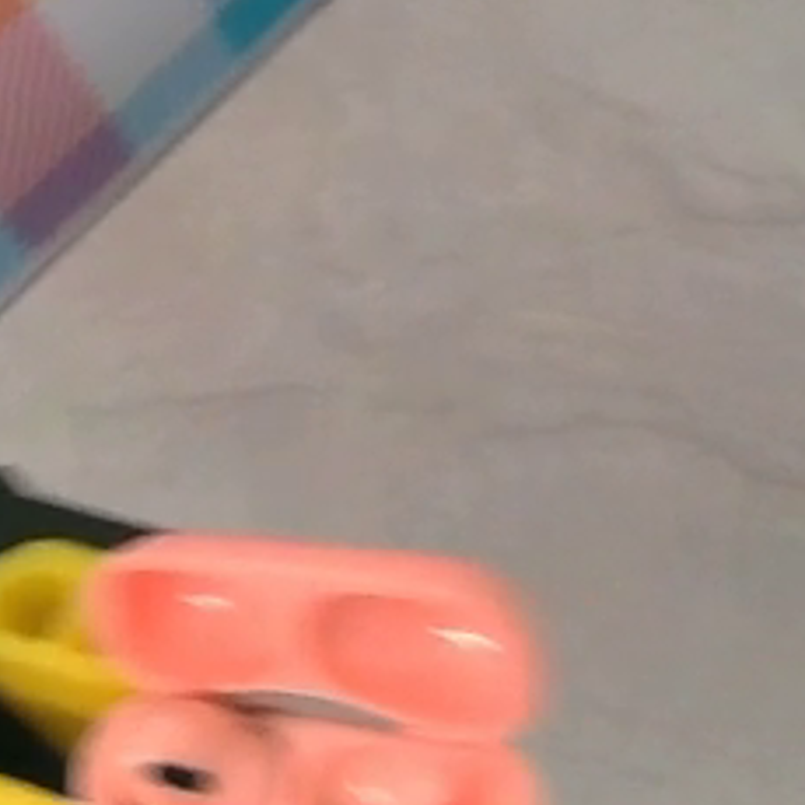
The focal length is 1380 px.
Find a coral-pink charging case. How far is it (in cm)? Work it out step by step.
Pixel: (327, 687)
Opposite edges: (110, 713), (507, 747)
Span in the image = sqrt((507 - 110)^2 + (747 - 713)^2) = 398 px
Real span ≈ 5.2 cm
Distance from the camera = focal length * real span / span in the image = 1380 * 5.2 / 398 = 18.0 cm
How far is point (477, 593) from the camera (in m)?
0.155
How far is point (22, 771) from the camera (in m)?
0.218
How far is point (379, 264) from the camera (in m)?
0.637
